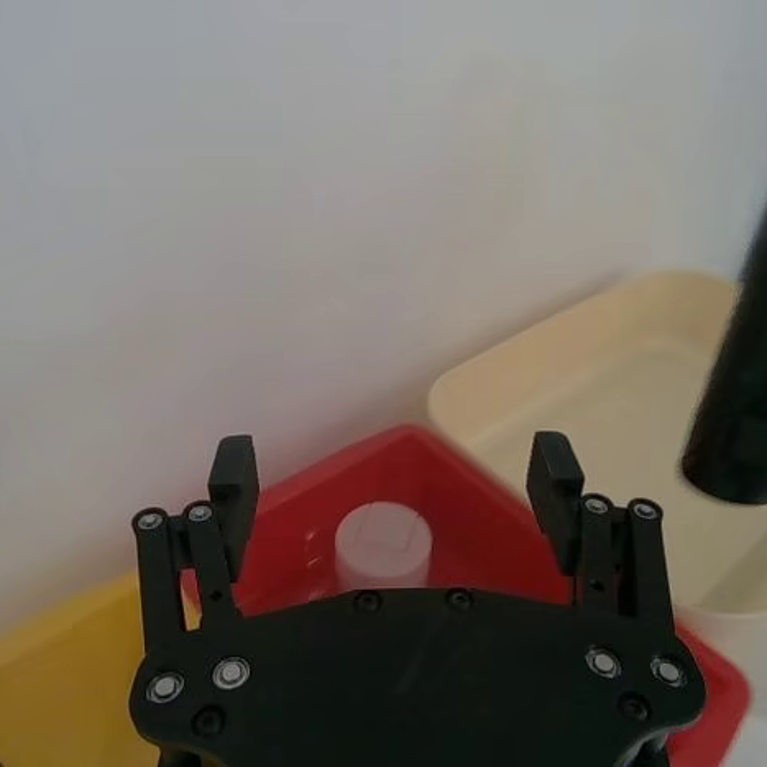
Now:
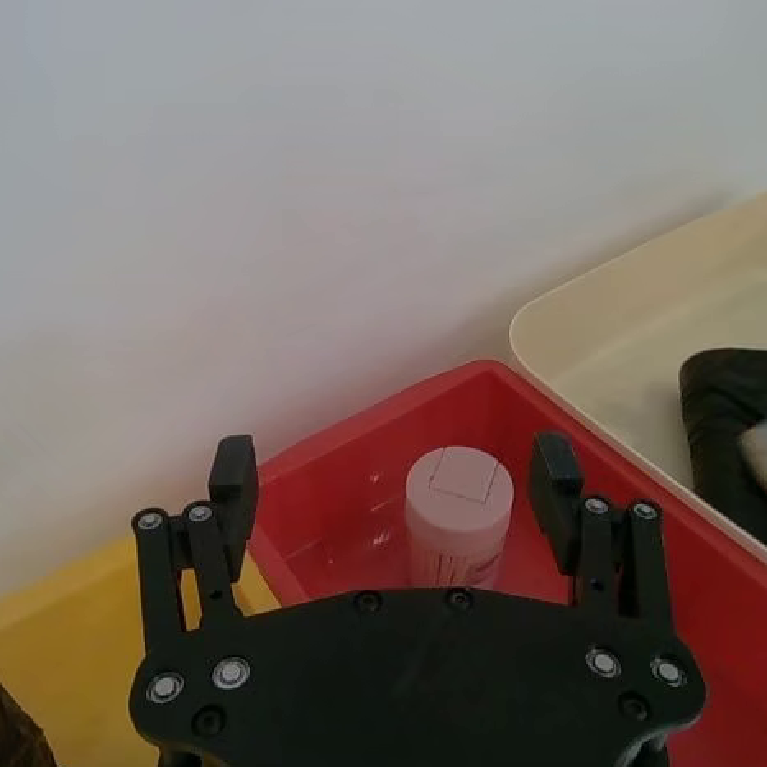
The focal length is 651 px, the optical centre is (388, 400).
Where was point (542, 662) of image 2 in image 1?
on the gripper
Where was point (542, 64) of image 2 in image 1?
[451, 172]
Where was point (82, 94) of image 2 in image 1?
[54, 203]
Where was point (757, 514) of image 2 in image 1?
hidden
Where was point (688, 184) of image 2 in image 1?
[584, 268]
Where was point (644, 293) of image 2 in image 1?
[549, 362]
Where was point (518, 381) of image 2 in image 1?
[436, 444]
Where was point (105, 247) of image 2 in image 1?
[67, 330]
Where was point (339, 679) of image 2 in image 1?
on the gripper
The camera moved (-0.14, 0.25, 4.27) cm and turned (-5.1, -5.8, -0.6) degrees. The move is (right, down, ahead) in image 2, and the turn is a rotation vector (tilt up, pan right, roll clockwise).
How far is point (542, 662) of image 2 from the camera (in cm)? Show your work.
In image 1: it moves with the camera, so can't triangulate
Depth ≈ 10.1 cm
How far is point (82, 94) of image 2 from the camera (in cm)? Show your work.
In image 1: (54, 203)
Lens distortion: small
With the camera's turn undone = (54, 203) rotated by (5.1, 5.8, 0.6) degrees = (127, 145)
Shift in y = 145 − 94 = 51 px
Pixels from centre = 145 − 400 = -255 px
Depth = (focal length × move down − pixels from centre × move ahead) / shift = (651 × 0.25 − (-255) × 4.27) / 51 = (162.75 − (-1088.85)) / 51 = 1251.6 / 51 = 24.5 cm
